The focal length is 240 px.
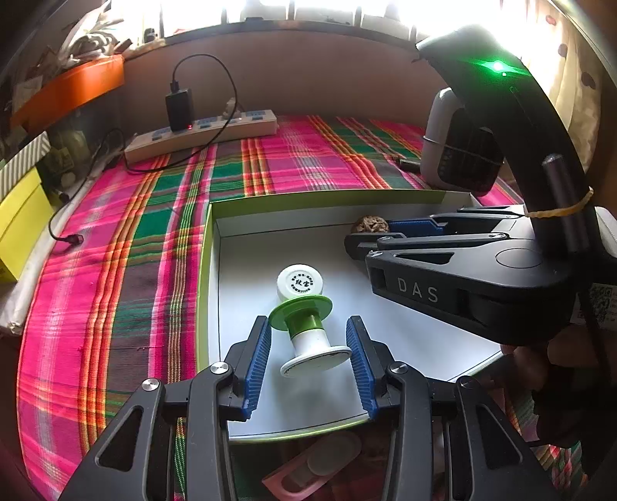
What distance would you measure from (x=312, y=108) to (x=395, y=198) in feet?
1.240

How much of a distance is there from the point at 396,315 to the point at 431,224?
0.065 m

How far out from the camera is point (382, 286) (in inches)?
3.69

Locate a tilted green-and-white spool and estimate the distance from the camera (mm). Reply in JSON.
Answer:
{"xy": [305, 328], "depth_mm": 105}

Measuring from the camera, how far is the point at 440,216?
0.471 ft

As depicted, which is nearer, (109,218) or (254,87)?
(109,218)

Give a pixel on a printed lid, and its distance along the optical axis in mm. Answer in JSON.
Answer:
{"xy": [301, 283], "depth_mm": 135}

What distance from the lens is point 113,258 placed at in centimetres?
16.1

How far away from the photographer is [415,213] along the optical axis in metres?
0.202

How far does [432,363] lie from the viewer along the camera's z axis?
12.5cm

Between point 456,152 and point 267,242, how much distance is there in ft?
0.765

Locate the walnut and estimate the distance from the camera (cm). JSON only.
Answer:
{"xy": [370, 224], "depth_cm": 16.7}

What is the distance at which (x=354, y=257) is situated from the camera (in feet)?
0.561

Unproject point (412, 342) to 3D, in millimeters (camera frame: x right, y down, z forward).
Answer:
(65, 51, 134)

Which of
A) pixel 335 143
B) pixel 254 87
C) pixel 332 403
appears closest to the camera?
pixel 332 403

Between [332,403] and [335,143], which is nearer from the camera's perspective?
[332,403]

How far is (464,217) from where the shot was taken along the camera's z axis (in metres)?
0.125

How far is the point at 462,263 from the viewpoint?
0.209 ft

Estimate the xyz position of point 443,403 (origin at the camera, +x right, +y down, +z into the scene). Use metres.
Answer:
(0.046, 0.048, 0.061)

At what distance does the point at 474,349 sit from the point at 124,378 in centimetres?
23.5
